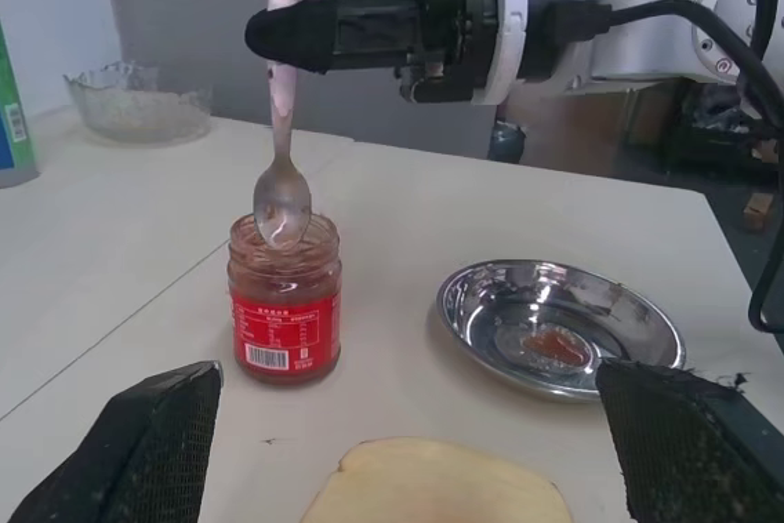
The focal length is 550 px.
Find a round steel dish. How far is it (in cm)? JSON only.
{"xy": [500, 304], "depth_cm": 35.1}
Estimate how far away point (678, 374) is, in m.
0.08
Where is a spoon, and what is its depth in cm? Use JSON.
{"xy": [283, 198], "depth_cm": 23.2}
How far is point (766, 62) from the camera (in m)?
0.21
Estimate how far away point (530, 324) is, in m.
0.34
